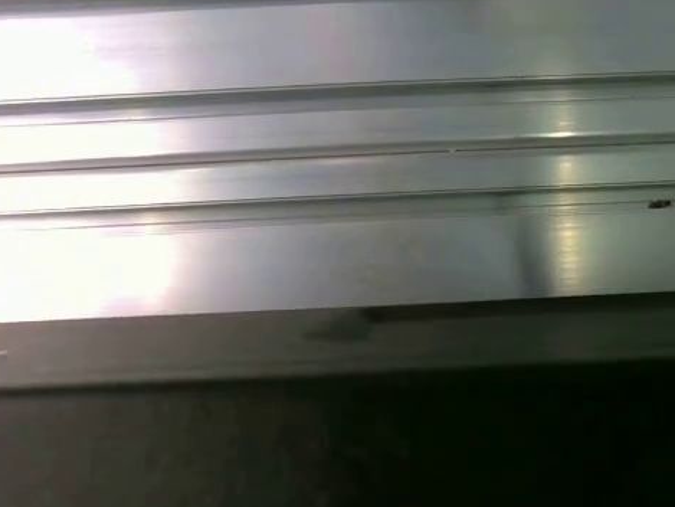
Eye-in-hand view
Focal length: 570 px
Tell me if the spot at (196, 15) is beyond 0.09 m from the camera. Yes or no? yes
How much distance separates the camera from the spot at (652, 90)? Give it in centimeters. 20.3 cm
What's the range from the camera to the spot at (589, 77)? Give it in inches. 7.9 in
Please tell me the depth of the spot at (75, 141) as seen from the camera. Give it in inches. 8.4 in
